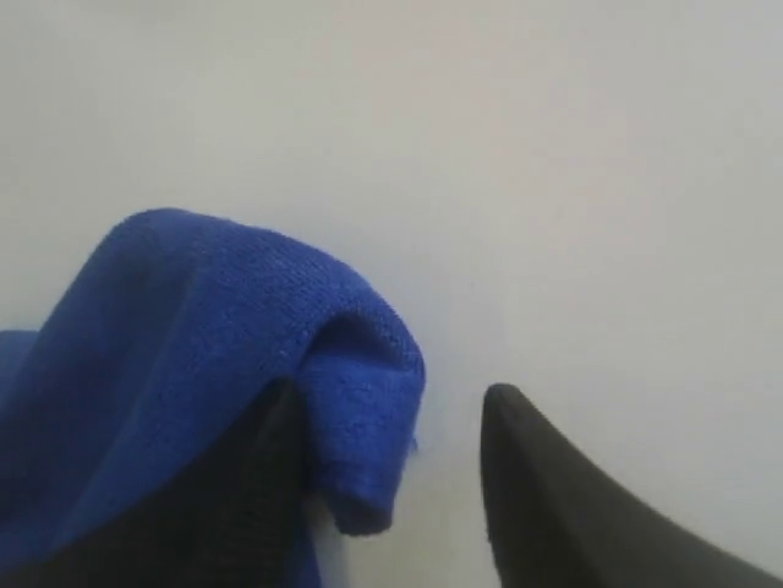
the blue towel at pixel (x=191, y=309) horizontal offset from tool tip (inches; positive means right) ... -1.5
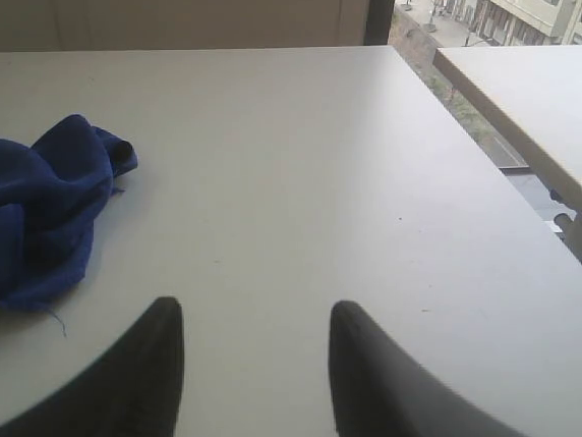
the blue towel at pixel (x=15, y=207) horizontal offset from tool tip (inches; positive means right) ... -5.8
